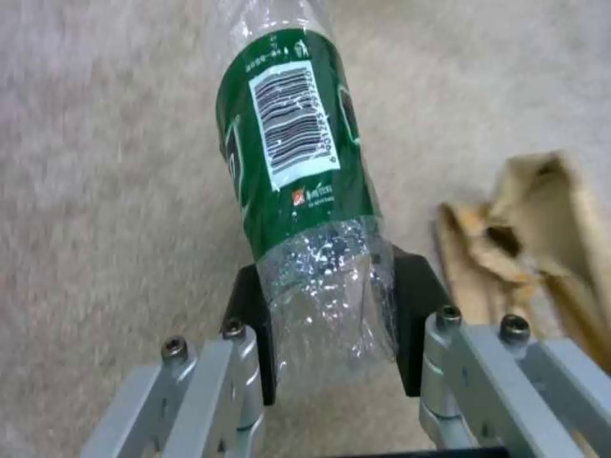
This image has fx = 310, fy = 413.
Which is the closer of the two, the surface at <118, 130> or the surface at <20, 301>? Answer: The surface at <20, 301>
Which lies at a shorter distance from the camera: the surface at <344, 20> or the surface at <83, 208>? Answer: The surface at <83, 208>
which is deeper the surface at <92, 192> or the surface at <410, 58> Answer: The surface at <410, 58>
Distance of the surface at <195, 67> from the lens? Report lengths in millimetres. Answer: 213 mm
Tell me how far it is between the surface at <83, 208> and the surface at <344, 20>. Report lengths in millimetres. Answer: 245 mm
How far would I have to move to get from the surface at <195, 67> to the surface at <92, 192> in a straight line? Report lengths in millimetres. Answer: 93 mm
